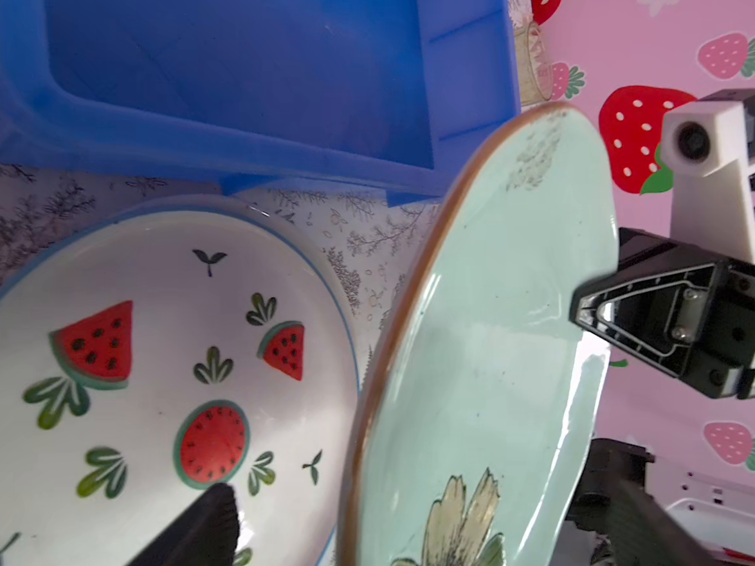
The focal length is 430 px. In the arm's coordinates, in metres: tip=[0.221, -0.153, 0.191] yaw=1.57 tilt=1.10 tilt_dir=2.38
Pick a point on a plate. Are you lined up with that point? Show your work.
Plate: at (155, 370)
Going straight down, the gripper lands at: (381, 500)
Gap right in the image ≈ 0.011 m (measured parallel to the ground, though from here the point appears left of the landing spot)
Gap up in the image ≈ 0.029 m
Image right, in the arm's axes = (cos(yaw), sin(yaw)) = (cos(1.57), sin(1.57)) = (0.001, 1.000)
Image up, in the arm's axes = (-sin(yaw), cos(yaw)) = (-1.000, 0.001)
Move = gap right × image right + gap up × image up = 0.011 × (0.001, 1.000) + 0.029 × (-1.000, 0.001) = (-0.029, 0.011) m
New position = tip + move = (0.221, -0.153) + (-0.029, 0.011) = (0.192, -0.142) m
Distance to move = √((-0.029)² + 0.011²) = 0.031 m
Lined up (within 0.02 m)? 0.031 ≥ 0.02, so no
